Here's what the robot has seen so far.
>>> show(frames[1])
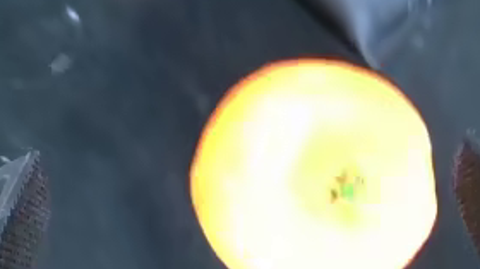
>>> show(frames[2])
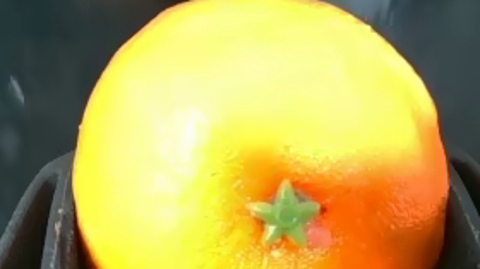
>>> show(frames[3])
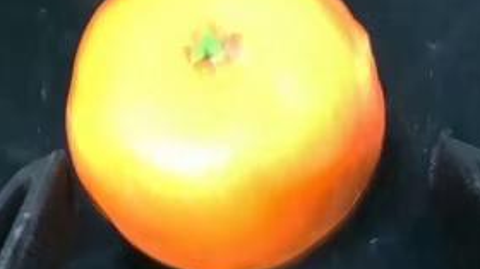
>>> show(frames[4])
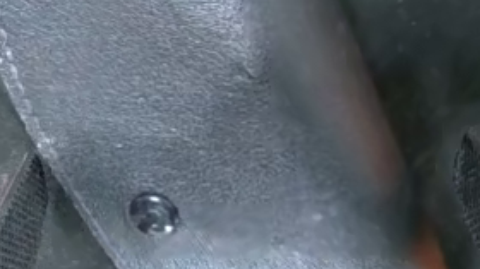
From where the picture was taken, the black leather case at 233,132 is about ninety-three millimetres away.
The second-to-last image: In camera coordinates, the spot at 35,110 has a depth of one hundred fifty-eight millimetres.
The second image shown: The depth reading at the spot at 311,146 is eighty-three millimetres.
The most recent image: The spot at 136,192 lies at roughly ninety-eight millimetres from the camera.
